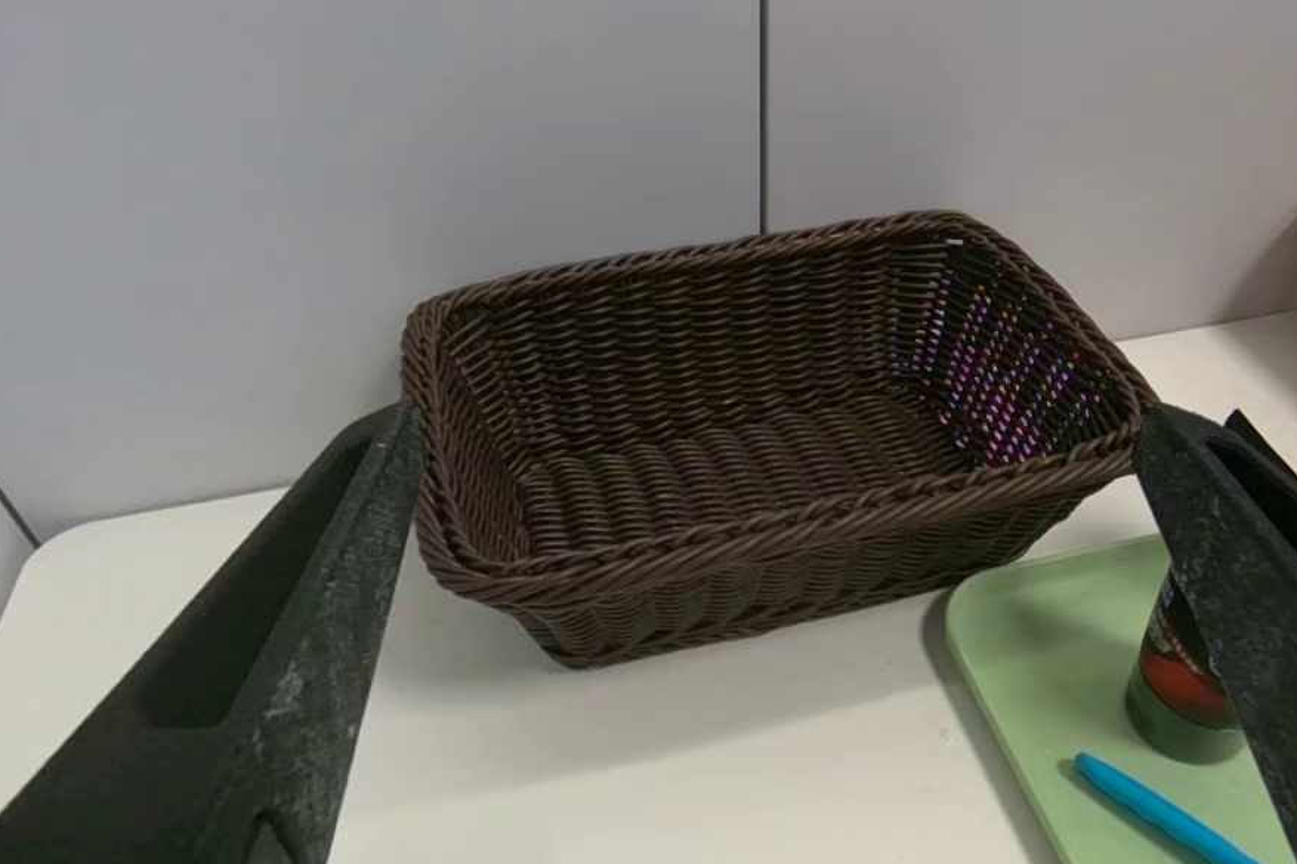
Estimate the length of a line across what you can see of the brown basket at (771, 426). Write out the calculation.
Real size ≈ 18.9 cm
Edges: (743, 239), (813, 617)
Apparent size = √((813 - 743)² + (617 - 239)²) = 384 px
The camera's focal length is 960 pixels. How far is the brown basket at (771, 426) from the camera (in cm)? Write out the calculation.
Distance = focal length · real size / apparent size = 960 · 18.9 / 384 = 47.2 cm
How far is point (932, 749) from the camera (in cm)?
38.0
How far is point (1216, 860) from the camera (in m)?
0.328
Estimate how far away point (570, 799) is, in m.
0.372
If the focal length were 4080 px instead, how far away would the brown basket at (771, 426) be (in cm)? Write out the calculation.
Distance = focal length · real size / apparent size = 4080 · 18.9 / 384 = 200.8 cm
